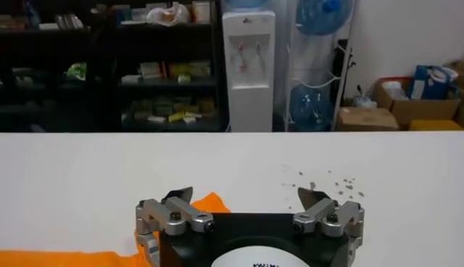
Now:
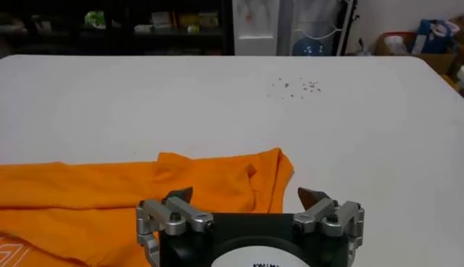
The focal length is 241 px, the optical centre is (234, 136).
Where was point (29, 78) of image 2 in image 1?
out of view
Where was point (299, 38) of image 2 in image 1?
[294, 85]
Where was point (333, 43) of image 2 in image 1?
[331, 89]
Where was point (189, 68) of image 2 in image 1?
[176, 155]
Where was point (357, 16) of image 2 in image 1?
[353, 63]
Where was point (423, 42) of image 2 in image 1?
[422, 87]
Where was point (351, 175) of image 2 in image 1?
out of view
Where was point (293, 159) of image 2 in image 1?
out of view
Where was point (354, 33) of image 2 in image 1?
[350, 79]
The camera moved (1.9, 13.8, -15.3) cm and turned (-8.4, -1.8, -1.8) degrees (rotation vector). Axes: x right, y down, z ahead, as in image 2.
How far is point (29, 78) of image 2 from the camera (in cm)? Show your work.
In image 1: out of view, so can't triangulate
Depth by eye ≈ 62.4 cm
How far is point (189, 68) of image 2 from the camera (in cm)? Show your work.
In image 1: (176, 155)
Lens distortion: small
With the camera's turn undone = (176, 155) rotated by (8.4, 1.8, 1.8) degrees = (184, 118)
Parallax in y = 118 - 68 = 50 px
Pixels from centre = 118 - 136 = -18 px
Depth = (focal length * move down - pixels from centre * move ahead) / parallax = (241 * 13.8 - (-18) * (-15.3)) / 50 = (3325.8 - 275.4) / 50 = 3050.4 / 50 = 61.0 cm
